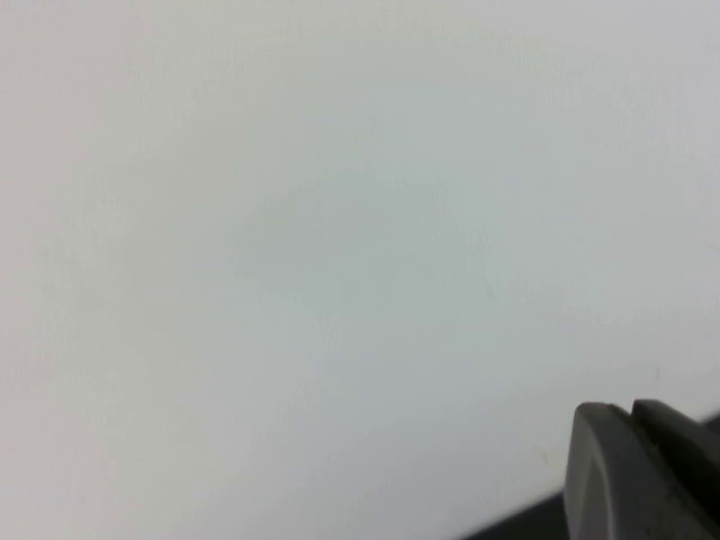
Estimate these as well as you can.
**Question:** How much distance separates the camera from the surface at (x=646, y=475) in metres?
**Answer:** The surface at (x=646, y=475) appears at a camera distance of 0.085 metres.

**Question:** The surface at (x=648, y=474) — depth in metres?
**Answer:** The surface at (x=648, y=474) has a depth from the camera of 0.085 metres.

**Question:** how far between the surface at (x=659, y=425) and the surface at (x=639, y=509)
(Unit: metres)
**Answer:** Straight-line distance, the surface at (x=659, y=425) to the surface at (x=639, y=509): 0.026 metres.

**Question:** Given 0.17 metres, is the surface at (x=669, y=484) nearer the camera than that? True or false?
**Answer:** True.

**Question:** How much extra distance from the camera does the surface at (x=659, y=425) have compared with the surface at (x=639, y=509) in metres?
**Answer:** With the surface at (x=639, y=509) set to zero depth, the surface at (x=659, y=425) sits at 0.023 metres.

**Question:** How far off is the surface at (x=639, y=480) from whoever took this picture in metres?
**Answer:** The surface at (x=639, y=480) has a depth from the camera of 0.084 metres.

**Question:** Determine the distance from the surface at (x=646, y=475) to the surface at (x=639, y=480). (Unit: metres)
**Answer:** The surface at (x=646, y=475) and the surface at (x=639, y=480) are 0.002 metres apart.

